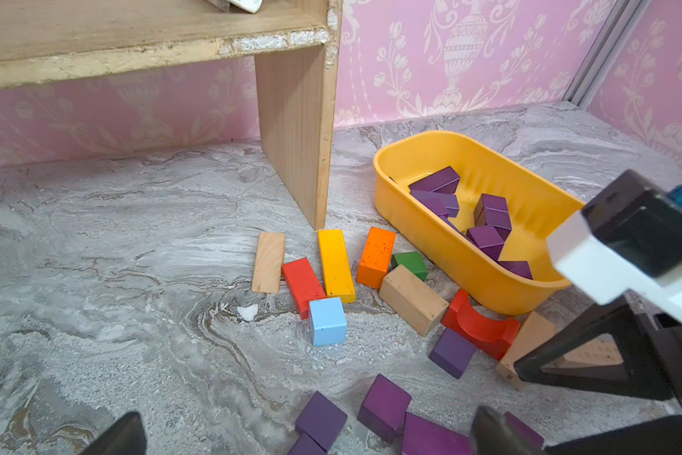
Is the gap between the fingertips and the green block at (410,260) smaller than 15 in? Answer yes or no. Answer: yes
Which direction, left or right, aligns the end effector with the yellow-orange storage bin at (410,159)? Answer: That's right.
Tell me the sideways distance I'd have to cover to line up with the yellow block at (337,274). I need it in inches. Answer: 1.2 in right.
side-to-side offset of the purple cube at (387,399) from fingertips
I need it in inches. Answer: Estimate: 2.3 in right.
Along the approach direction, how far is the yellow block at (337,274) past the fingertips, in inches? Answer: The yellow block at (337,274): 9.2 in.
Is the red block at (305,286) less than 20 in from the gripper's fingertips? Answer yes or no. Answer: yes
In the direction the gripper is pointing, how far off is the purple cube at (387,399), in inches? Answer: Looks like 4.4 in.
